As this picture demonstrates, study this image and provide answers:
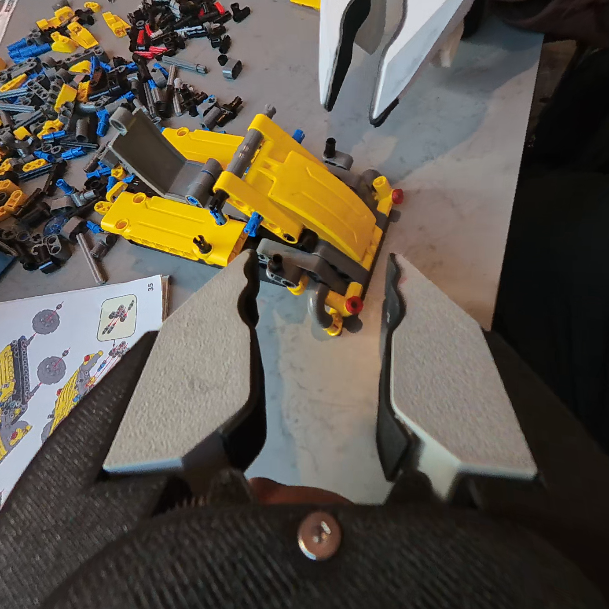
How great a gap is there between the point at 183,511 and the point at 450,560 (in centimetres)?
3.8

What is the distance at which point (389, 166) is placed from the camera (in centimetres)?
20.4

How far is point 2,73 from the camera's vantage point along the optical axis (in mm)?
293

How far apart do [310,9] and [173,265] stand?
0.241 m

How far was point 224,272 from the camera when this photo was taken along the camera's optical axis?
0.117 metres

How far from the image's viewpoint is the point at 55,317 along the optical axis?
0.201 m

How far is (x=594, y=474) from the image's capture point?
0.060 meters

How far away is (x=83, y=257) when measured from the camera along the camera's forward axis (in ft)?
0.706

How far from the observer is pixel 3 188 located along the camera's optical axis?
0.785 ft

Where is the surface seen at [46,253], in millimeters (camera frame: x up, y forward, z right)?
(31, 213, -149)

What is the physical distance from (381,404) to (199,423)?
0.037 metres

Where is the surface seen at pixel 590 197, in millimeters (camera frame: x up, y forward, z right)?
(94, 290, 249)

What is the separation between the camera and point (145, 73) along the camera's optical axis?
0.866 ft

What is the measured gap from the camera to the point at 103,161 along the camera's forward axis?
8.95 inches

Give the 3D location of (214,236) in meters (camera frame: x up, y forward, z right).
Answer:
(0.033, 0.166, -0.041)
